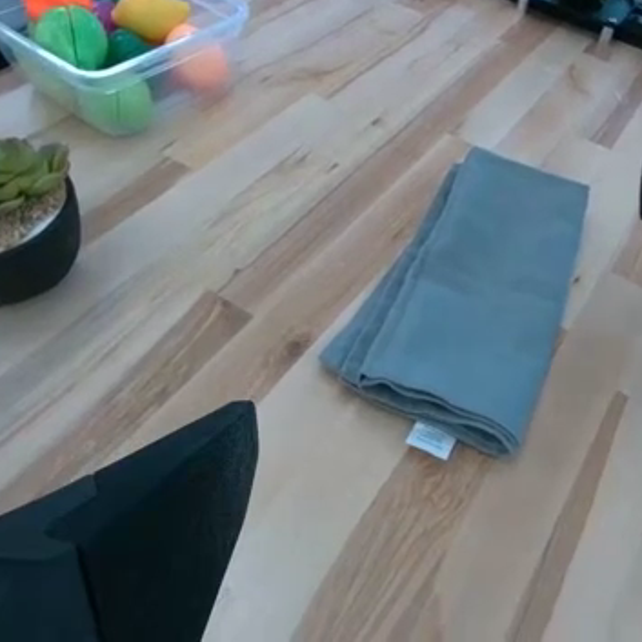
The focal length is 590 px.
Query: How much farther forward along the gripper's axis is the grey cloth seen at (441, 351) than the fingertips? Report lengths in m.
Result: I'd say 0.233 metres.
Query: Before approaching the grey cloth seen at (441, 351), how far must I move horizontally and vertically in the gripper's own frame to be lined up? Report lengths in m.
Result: Shift 0.016 metres right and 0.084 metres down.
